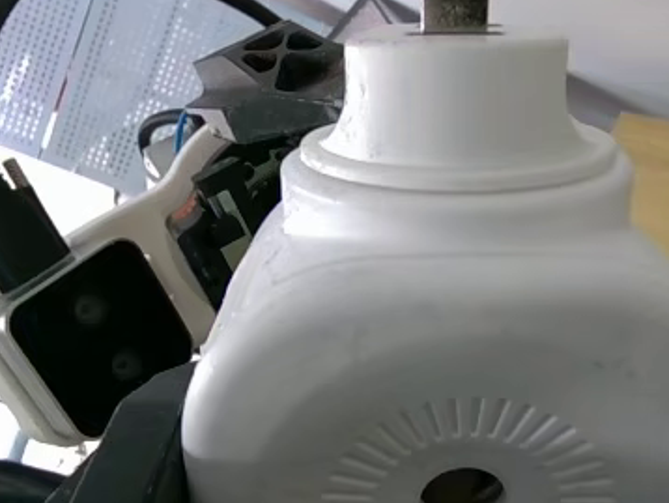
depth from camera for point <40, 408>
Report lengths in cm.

17.9cm, roughly.

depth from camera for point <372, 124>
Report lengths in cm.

7.1cm, roughly.

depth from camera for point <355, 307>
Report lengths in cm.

6.4cm, roughly.

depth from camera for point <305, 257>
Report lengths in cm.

7.0cm, roughly.

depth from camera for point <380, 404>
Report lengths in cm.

6.6cm, roughly.

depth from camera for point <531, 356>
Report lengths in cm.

6.4cm, roughly.

